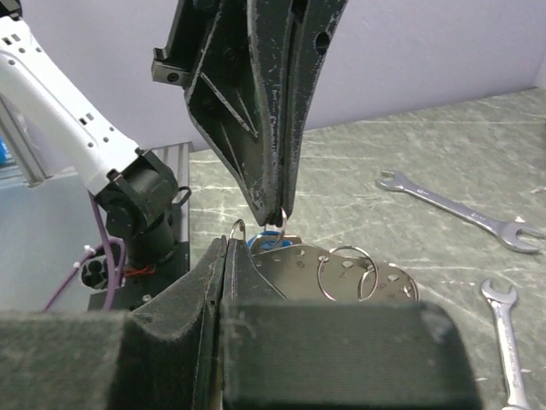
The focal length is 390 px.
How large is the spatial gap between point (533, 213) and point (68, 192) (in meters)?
0.723

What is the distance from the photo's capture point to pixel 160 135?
2.416 ft

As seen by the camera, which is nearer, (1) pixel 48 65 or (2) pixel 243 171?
(2) pixel 243 171

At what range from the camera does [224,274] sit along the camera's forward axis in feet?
0.339

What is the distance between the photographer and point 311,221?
21.85 inches

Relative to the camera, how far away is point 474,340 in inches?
15.71

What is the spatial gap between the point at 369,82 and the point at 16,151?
0.664 metres

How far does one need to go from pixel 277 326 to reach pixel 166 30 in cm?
67.4

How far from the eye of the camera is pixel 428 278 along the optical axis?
46.1 centimetres

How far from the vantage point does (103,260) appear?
51.1 centimetres

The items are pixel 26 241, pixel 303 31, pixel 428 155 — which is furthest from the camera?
pixel 428 155

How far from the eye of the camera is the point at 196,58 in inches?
7.41

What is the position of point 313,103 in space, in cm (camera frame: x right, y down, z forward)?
(7.7, -19.4, 74.7)

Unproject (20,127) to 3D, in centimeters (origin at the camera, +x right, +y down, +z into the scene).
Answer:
(-45.1, -13.9, 65.1)

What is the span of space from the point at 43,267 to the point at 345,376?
603mm

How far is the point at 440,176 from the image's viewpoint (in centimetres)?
60.6

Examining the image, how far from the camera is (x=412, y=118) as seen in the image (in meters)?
0.749

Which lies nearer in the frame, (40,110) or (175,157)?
(40,110)

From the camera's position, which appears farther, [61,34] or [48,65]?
[61,34]

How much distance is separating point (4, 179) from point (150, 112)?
1.083ft

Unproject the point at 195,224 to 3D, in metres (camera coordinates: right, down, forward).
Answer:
(-0.117, 0.029, 0.576)

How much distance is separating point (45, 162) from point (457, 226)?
0.708 metres

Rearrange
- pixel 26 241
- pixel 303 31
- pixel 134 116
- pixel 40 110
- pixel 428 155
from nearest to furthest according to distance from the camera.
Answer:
1. pixel 303 31
2. pixel 40 110
3. pixel 26 241
4. pixel 428 155
5. pixel 134 116
